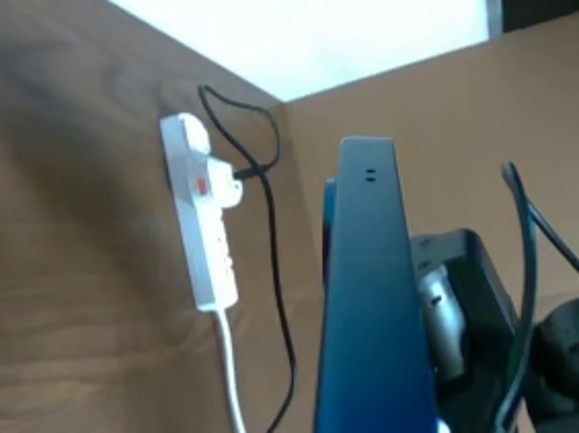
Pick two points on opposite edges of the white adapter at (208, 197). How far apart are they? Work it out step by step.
Real span ≈ 20.4 cm
Endpoints: (191, 115), (231, 304)
Span in the image = √((231 − 191)² + (304 − 115)²) = 193 px
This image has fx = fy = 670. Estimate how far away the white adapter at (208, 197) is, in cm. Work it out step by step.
Depth = focal length × real span ÷ span in the image = 670 × 20.4 ÷ 193 = 70.8 cm
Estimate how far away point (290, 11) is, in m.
0.78
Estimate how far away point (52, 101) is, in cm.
53.0
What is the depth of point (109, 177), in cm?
58.4
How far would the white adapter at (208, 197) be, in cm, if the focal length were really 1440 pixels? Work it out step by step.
Depth = focal length × real span ÷ span in the image = 1440 × 20.4 ÷ 193 = 152.2 cm
